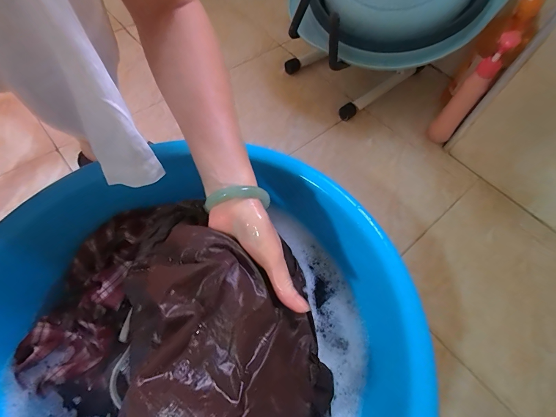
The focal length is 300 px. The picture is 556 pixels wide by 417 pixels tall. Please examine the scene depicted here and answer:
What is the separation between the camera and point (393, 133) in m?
0.689

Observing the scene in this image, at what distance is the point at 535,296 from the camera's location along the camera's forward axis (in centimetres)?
51.1

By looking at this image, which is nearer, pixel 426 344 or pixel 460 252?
pixel 426 344

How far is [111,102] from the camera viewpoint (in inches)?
10.07

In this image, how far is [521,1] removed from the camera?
56.9cm

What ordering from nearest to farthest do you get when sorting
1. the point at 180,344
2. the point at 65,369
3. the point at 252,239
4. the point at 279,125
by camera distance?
1. the point at 180,344
2. the point at 252,239
3. the point at 65,369
4. the point at 279,125

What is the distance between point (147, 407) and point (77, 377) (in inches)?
8.67

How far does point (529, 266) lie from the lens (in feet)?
1.755

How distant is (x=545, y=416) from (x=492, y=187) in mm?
398

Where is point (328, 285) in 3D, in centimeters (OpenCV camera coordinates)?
(7.0, 10.7, 41.7)

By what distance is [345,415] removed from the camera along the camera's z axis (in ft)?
1.157

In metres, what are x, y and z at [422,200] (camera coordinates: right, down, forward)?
(0.290, -0.016, 0.604)

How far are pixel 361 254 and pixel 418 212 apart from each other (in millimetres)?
284

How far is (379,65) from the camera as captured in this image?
0.571 meters

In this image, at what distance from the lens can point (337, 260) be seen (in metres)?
0.426

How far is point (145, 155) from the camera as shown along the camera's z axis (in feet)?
1.027

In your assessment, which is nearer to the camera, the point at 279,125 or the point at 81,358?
the point at 81,358

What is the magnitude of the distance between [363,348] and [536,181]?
1.559ft

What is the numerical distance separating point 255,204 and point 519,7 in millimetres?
677

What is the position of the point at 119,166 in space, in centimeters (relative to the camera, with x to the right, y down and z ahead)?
(-16.8, -4.5, 31.8)

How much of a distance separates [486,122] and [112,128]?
2.165ft

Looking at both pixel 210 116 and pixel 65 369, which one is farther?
pixel 65 369

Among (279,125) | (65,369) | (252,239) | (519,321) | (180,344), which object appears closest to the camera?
(180,344)
